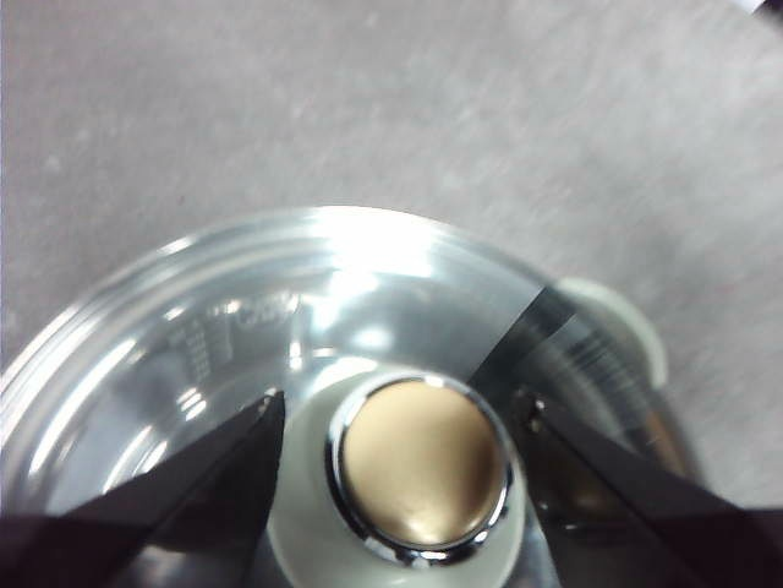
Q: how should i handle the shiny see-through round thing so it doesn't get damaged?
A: keep a steady grip and set it down gently so it doesn't crack or chip.
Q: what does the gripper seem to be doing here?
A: gripping a lid by its knob
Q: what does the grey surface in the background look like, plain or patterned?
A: mottled with lighter specks
Q: How far are the gripper fingertips from the green knob at (x=421, y=461) (mm)? Format: JSON
A: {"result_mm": 14}
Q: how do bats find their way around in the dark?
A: most of them use echolocation, making high-pitched sounds and listening for the echoes.
